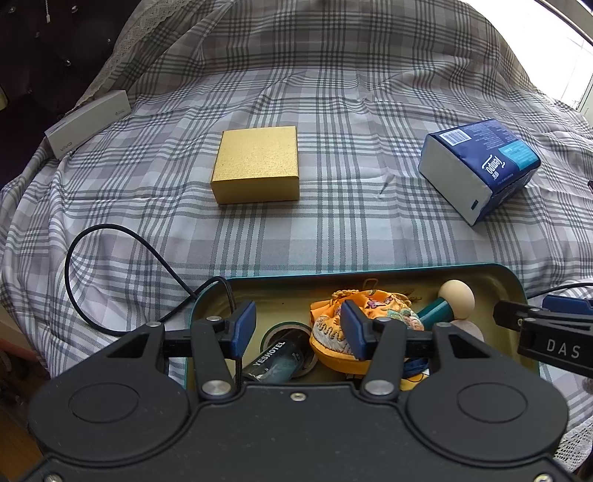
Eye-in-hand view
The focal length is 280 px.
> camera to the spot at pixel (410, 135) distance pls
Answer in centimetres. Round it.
Approx. 36 centimetres.
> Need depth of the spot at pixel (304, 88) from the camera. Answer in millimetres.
Approx. 434 millimetres.
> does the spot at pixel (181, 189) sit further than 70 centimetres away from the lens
No.
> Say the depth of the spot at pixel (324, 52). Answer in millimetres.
Approx. 477 millimetres.
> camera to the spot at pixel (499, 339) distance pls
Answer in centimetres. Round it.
Approx. 21 centimetres.
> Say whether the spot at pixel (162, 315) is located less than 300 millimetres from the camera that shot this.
Yes.
